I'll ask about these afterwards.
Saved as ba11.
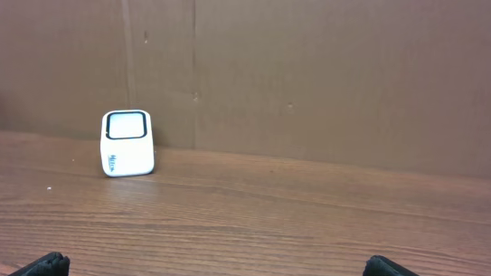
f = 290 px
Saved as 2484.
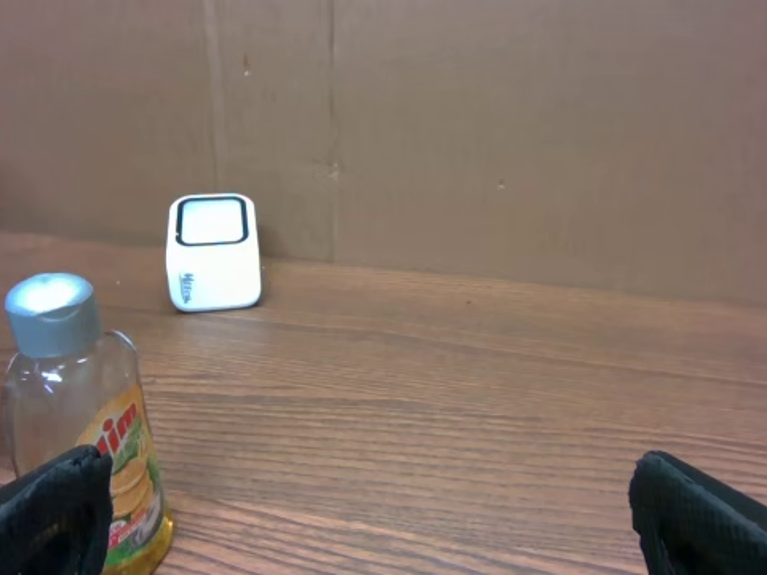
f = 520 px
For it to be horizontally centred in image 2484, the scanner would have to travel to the right.
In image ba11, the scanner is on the left.
